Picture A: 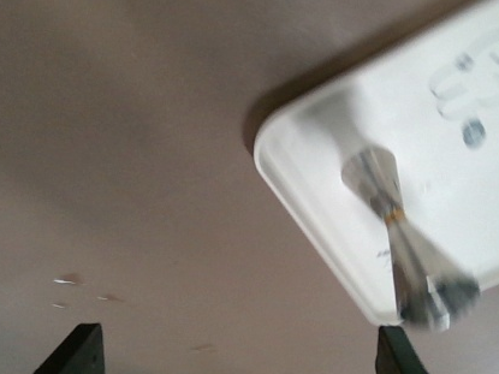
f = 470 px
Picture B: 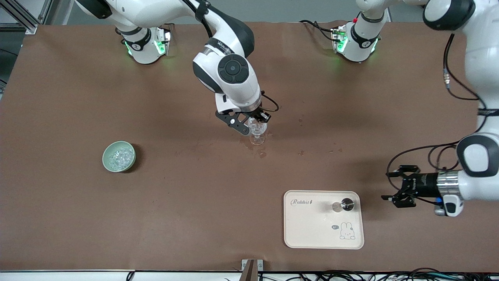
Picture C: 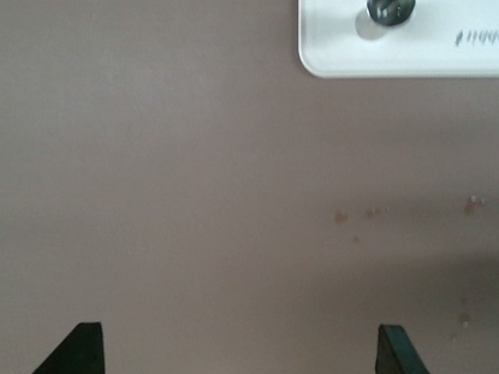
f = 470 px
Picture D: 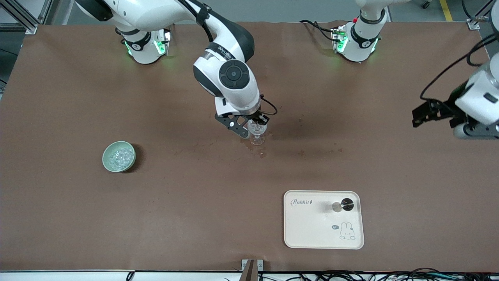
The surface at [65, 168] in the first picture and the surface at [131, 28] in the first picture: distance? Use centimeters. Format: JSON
{"value_cm": 10.5}
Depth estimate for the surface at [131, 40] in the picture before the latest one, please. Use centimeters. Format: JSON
{"value_cm": 57.9}
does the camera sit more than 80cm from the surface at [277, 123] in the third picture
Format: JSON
{"value": false}
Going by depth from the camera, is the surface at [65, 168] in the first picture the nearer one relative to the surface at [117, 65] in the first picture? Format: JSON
{"value": false}
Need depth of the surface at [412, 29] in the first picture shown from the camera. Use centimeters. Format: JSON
{"value_cm": 26.0}
